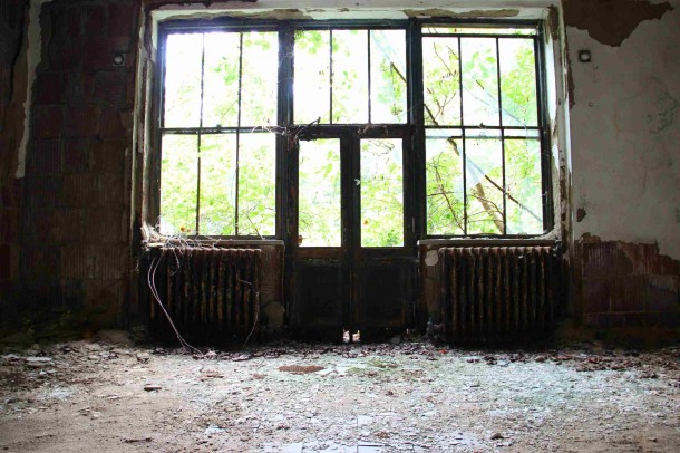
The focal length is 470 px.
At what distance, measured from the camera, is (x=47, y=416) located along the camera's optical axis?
72.0 inches

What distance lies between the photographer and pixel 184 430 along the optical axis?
170cm

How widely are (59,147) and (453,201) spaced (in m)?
2.93

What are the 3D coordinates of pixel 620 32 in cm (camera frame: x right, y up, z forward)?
(202, 140, 341)

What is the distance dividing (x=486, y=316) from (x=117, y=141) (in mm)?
2922

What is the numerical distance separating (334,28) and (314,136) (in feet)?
2.90

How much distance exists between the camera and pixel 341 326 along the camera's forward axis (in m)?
3.48

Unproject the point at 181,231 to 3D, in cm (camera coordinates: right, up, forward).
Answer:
(-121, -4, 360)

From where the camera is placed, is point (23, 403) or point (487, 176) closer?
point (23, 403)

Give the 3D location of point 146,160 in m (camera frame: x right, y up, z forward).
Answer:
(-1.47, 0.50, 3.58)

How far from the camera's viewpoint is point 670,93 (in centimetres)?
337

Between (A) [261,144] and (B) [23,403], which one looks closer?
(B) [23,403]

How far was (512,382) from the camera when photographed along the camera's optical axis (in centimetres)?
235

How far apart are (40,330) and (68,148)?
1.29 metres

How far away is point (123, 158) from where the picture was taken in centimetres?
344

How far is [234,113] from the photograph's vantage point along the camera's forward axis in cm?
365

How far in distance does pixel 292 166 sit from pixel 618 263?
243 centimetres

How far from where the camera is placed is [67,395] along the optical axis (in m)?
2.12

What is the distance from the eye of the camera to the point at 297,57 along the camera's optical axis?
12.1ft

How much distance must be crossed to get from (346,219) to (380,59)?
50.0 inches
